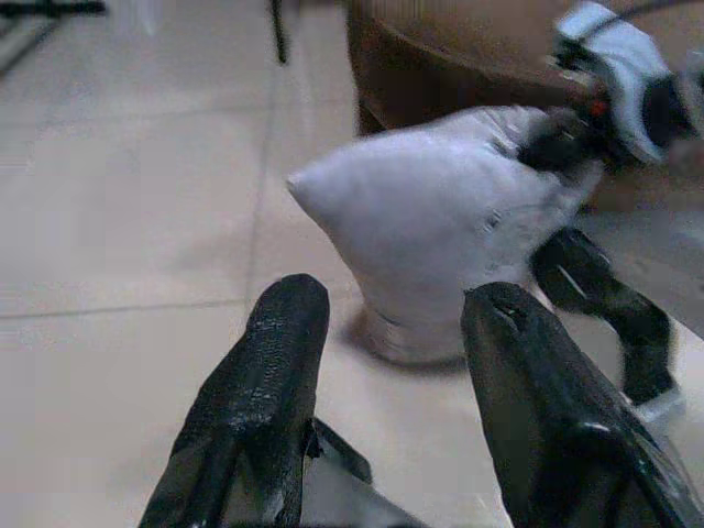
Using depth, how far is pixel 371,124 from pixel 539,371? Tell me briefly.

The estimated distance from pixel 539,371 to pixel 371,124 is 68.8 cm.

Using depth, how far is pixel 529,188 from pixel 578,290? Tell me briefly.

The estimated distance from pixel 578,290 to pixel 529,188 is 10.4 cm.

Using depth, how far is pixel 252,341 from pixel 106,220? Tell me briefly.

The estimated distance from pixel 106,220 to pixel 252,341 is 92.9 cm.

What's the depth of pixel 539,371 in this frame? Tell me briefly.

The distance between the lens and pixel 539,371 is 6.7 cm.

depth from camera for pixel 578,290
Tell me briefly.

The depth at pixel 578,290 is 40.2 cm.

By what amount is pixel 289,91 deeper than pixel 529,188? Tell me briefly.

The extra depth of pixel 289,91 over pixel 529,188 is 70.8 cm.

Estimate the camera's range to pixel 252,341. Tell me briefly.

Measured from the camera, pixel 252,341 is 7.2 cm away.

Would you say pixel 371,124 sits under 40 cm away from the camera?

no

